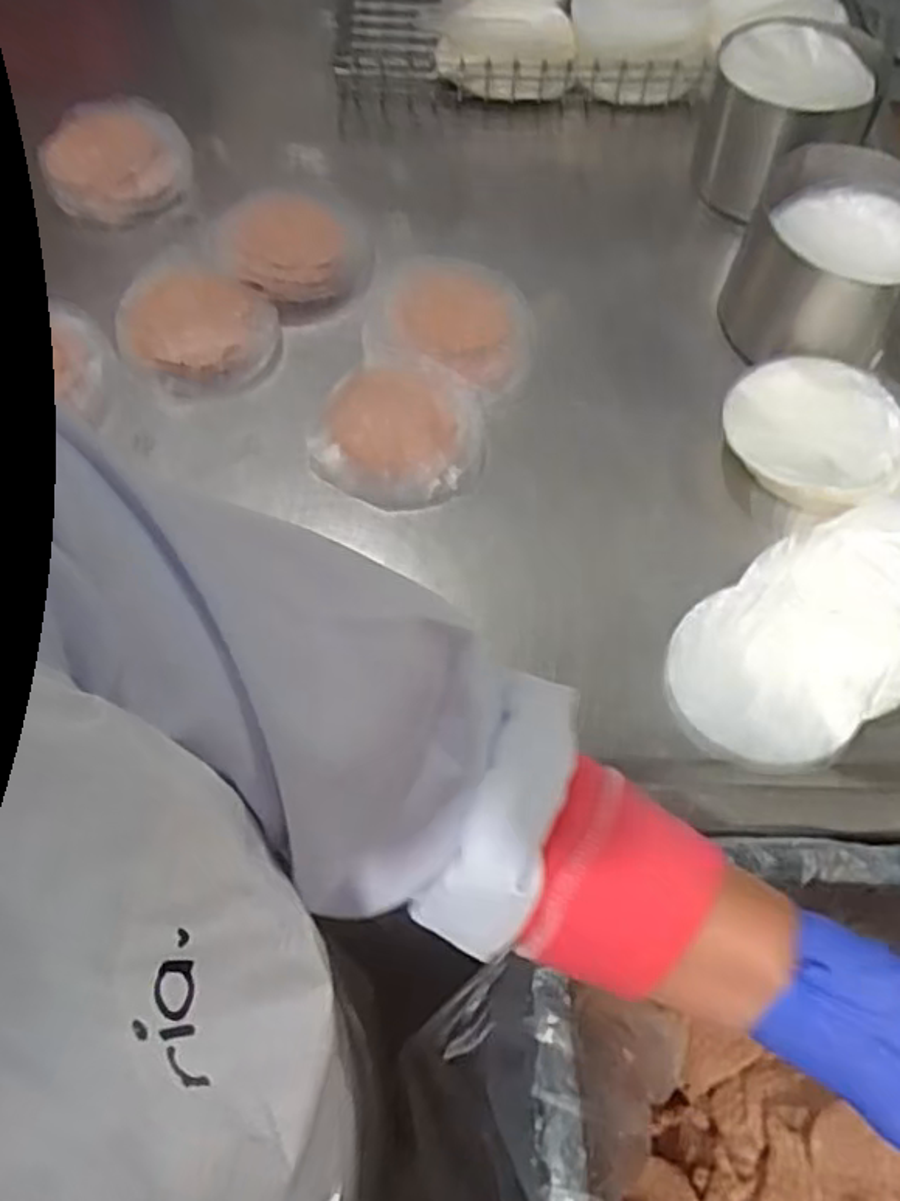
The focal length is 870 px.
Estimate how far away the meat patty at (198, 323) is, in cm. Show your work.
Edge pixels: (119, 323), (256, 323)
Real span ≈ 10.7 cm
Span in the image = 256 - 119 = 137 px
Depth = focal length * real span / span in the image = 870 * 10.7 / 137 = 67.9 cm
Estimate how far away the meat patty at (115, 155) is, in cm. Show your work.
Edge pixels: (39, 162), (193, 162)
Real span ≈ 13.3 cm
Span in the image = 193 - 39 = 154 px
Depth = focal length * real span / span in the image = 870 * 13.3 / 154 = 75.1 cm
